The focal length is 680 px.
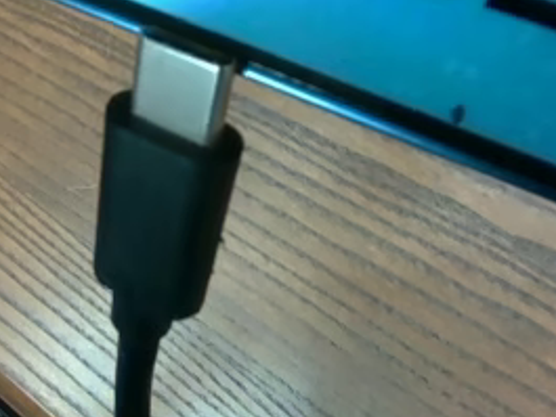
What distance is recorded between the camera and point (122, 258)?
0.083 meters

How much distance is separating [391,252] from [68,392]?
0.473ft

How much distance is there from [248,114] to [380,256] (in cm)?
6.9

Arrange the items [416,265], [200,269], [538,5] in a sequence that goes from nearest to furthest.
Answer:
[538,5] < [200,269] < [416,265]

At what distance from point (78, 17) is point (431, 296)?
0.167m

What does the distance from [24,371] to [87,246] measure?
6.6cm

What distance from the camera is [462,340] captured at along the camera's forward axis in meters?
0.249

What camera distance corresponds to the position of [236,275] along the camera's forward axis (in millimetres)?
260

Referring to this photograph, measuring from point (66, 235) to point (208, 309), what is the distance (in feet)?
0.217

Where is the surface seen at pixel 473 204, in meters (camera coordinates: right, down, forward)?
(0.063, -0.001, 0.244)

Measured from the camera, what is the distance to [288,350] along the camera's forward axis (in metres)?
0.260

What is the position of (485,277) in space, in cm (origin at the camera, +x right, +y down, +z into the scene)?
(6.8, 2.3, 24.6)

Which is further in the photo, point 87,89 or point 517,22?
point 87,89

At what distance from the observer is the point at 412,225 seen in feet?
0.812

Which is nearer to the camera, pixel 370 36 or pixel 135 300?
pixel 370 36

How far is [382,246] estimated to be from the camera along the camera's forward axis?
0.820 feet

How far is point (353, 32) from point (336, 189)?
20.1 centimetres

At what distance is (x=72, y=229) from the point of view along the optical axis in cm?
26.9

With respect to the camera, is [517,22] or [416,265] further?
[416,265]

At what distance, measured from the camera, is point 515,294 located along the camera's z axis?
0.803 feet

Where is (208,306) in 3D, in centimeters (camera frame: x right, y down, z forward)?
(-2.7, 3.8, 26.3)

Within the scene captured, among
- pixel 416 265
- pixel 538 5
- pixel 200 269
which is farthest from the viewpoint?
pixel 416 265

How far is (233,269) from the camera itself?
26.0 centimetres
